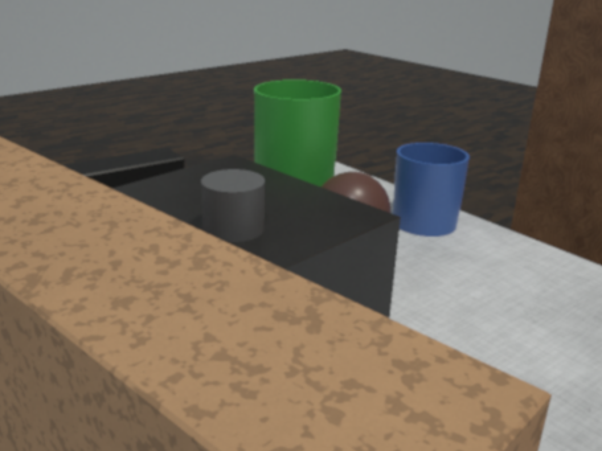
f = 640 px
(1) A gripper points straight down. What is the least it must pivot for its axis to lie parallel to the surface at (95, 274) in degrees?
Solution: 90
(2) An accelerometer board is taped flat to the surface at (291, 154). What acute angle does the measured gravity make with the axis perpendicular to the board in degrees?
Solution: 89
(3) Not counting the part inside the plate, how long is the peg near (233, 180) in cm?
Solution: 2.1
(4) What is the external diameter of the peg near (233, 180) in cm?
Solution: 2.6
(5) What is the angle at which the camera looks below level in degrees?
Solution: 25
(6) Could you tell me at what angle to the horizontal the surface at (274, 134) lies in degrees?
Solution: 89
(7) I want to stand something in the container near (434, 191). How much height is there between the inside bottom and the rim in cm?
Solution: 4.2
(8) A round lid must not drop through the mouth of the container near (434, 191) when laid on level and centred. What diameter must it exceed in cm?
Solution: 3.8
